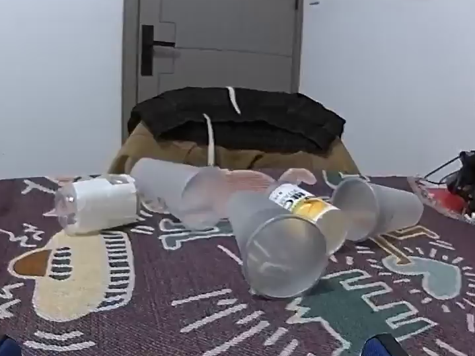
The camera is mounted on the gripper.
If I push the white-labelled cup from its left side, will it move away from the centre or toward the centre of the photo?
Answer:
toward the centre
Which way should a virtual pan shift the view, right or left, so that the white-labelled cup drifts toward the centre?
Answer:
left
